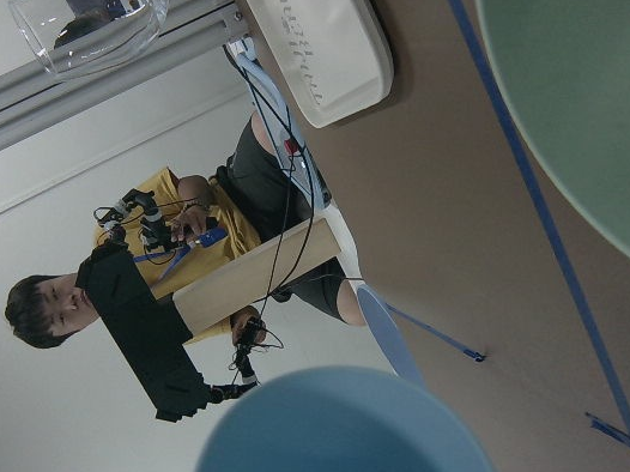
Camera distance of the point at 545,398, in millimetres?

405 mm from the camera.

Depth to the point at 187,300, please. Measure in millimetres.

Its depth is about 1231 mm.

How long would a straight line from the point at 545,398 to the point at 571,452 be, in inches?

Somewhere around 1.8 in.

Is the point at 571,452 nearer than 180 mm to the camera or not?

No

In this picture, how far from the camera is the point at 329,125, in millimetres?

It's roughly 544 mm from the lens.

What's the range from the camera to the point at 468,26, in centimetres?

Roughly 27.0 cm from the viewpoint.

